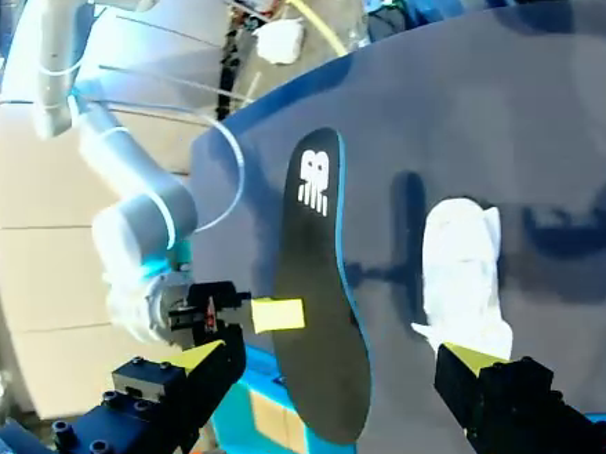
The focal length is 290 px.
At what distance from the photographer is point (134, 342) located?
1999 millimetres

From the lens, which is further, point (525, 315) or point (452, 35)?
point (452, 35)

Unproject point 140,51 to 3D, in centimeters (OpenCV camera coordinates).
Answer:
(-128.1, -132.9, 167.8)

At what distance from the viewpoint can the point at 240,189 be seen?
73.8 cm

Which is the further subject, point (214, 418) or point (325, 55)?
point (325, 55)

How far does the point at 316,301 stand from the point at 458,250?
0.610 feet

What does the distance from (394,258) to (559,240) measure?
25.8 centimetres

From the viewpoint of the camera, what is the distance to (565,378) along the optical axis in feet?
0.774

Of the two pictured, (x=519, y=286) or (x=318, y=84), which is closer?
(x=519, y=286)

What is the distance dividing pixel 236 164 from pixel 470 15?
25.50 inches

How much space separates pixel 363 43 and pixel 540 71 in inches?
46.89

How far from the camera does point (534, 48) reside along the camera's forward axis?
0.267m

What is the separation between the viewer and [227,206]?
2.587 ft

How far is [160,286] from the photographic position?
31.9 cm

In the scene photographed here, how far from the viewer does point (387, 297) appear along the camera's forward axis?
17.82 inches

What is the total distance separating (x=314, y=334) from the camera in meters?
0.208

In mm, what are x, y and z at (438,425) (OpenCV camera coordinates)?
(219, 336, 368)

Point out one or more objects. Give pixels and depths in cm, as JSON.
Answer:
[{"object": "shoe", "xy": [464, 272], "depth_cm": 28.9}, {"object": "insole", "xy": [325, 313], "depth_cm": 20.3}]
